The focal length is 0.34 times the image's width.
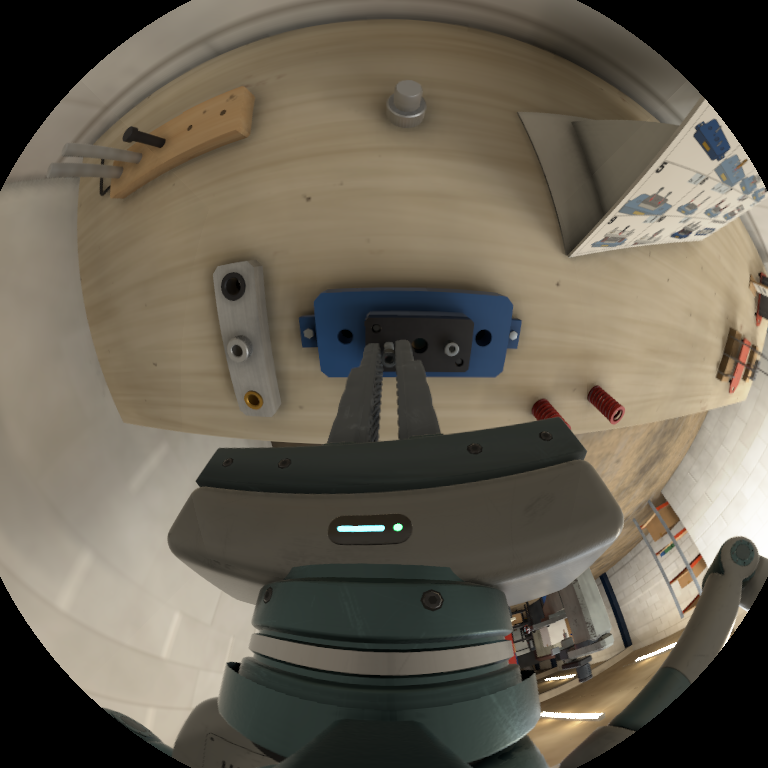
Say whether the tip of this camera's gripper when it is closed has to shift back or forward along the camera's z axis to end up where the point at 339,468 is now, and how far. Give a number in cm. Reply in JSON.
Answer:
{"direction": "back", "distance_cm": 13.5}

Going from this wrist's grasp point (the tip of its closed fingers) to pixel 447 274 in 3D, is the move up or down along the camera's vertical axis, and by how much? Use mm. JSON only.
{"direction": "up", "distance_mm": 94}

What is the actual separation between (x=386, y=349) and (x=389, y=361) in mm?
10

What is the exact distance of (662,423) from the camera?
57.23 inches

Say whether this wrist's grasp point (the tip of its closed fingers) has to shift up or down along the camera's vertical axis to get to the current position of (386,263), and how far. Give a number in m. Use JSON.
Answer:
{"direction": "up", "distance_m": 0.103}

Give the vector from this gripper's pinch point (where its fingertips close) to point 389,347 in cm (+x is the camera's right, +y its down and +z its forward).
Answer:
(0.1, -0.8, 0.9)

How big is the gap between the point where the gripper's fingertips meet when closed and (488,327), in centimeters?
11.9

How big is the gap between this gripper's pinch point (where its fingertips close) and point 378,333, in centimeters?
3.0

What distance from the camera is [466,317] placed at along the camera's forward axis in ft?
0.739

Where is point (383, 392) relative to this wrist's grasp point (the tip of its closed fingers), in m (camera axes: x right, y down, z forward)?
(-0.005, 0.033, 0.115)

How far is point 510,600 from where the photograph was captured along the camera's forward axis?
0.163ft

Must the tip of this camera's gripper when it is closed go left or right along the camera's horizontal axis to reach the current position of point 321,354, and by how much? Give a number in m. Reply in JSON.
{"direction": "left", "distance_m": 0.070}

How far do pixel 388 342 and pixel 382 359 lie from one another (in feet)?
0.103

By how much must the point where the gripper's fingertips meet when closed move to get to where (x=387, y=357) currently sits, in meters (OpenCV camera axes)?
(-0.001, 0.002, -0.001)

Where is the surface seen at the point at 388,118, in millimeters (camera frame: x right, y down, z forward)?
(5, -277, 168)

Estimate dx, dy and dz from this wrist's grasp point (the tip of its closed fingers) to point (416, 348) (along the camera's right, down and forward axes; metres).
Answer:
(0.027, -0.011, 0.038)

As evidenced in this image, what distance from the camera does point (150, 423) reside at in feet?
1.196

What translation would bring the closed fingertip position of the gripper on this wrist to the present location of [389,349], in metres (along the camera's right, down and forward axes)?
(0.000, -0.005, -0.003)

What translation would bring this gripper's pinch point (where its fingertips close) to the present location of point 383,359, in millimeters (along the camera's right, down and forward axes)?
(-4, 4, -5)
